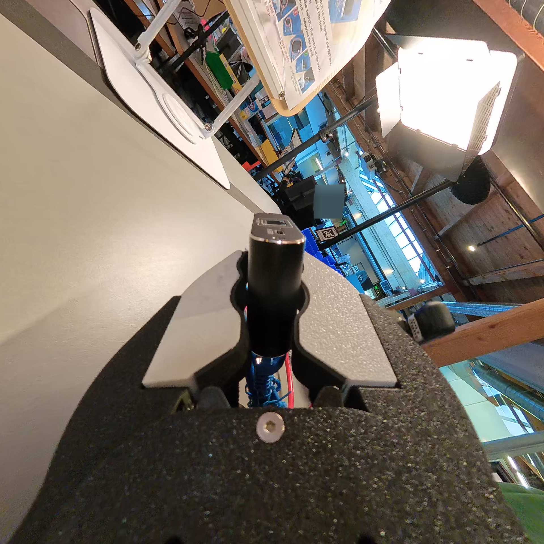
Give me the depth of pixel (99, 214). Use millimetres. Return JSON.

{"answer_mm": 156}

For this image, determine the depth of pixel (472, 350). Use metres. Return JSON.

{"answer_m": 1.519}

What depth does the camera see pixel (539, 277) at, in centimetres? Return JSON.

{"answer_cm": 342.6}

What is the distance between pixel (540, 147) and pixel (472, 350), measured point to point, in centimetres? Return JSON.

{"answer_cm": 164.3}

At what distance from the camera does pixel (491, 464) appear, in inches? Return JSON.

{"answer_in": 91.0}

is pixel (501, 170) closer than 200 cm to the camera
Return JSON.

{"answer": false}

